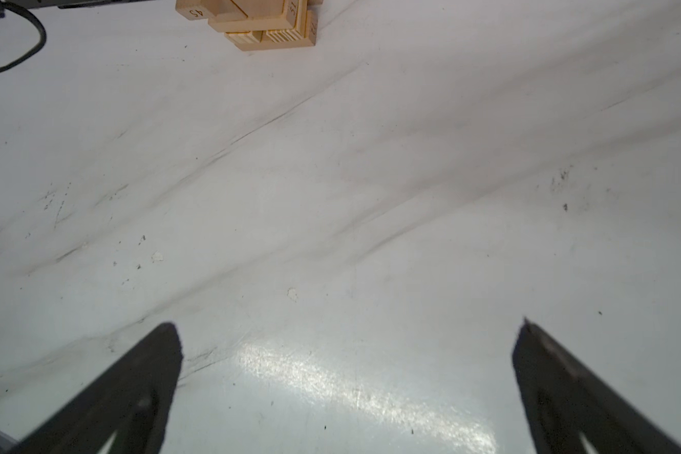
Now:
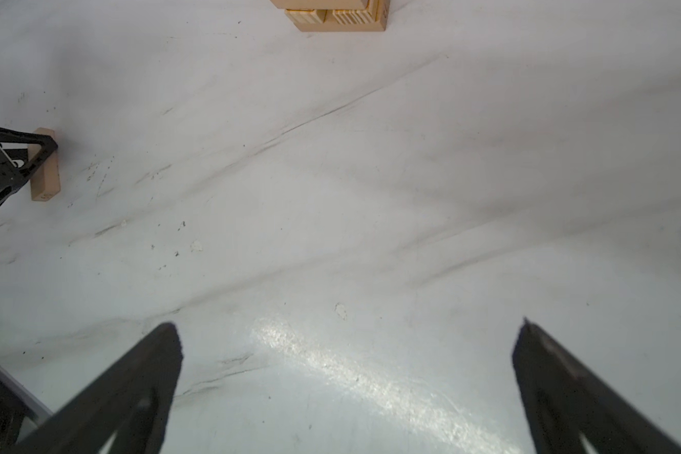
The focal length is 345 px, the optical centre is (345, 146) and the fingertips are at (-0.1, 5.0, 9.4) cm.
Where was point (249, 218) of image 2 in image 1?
[206, 224]
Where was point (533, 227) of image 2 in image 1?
[445, 198]
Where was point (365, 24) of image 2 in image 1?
[296, 41]
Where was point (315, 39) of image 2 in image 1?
[255, 56]
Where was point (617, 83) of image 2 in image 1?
[501, 73]
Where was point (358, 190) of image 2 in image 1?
[301, 186]
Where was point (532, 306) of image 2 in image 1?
[450, 265]
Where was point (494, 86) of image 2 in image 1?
[407, 84]
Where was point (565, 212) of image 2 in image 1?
[468, 182]
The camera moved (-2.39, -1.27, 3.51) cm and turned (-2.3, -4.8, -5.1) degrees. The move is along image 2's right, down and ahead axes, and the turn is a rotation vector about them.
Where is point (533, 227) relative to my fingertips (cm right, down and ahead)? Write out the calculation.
Match in image 1: (445, 198)
Lens distortion: small
With the camera's turn undone = (445, 198) rotated by (2.3, 4.8, 5.1) degrees = (472, 195)
Shift in x = 472 - 533 = -61 px
Pixels from centre = 472 - 345 = 127 px
Depth = (focal length * move right - pixels from centre * move ahead) / shift = (345 * (-2.39) - 127 * 3.51) / (-61) = (-824.55 - 445.77) / (-61) = -1270.32 / (-61) = 20.8 cm
Right of the camera ~ 11.4 cm
Down from the camera ~ 4.6 cm
From the fingertips = (right, down, depth) - fingertips = (11.4, 4.6, 20.8) - (-0.1, 5.0, 9.4) = (11.5, -0.4, 11.4) cm
Between the fingers? no
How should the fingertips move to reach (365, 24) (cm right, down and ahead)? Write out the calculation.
Match in image 1: (296, 41)
Lens distortion: small
With the camera's turn undone = (296, 41) rotated by (2.3, 4.8, 5.1) degrees = (335, 24)
Shift in x = 335 - 365 = -30 px
Pixels from centre = 335 - 345 = -10 px
Depth = (focal length * move right - pixels from centre * move ahead) / shift = (345 * (-2.39) - (-10) * 3.51) / (-30) = (-824.55 - (-35.1)) / (-30) = -789.45 / (-30) = 26.3 cm
Right of the camera ~ 1.5 cm
Down from the camera ~ -8.7 cm
From the fingertips = (right, down, depth) - fingertips = (1.5, -8.7, 26.3) - (-0.1, 5.0, 9.4) = (1.6, -13.7, 16.9) cm
Between the fingers? no
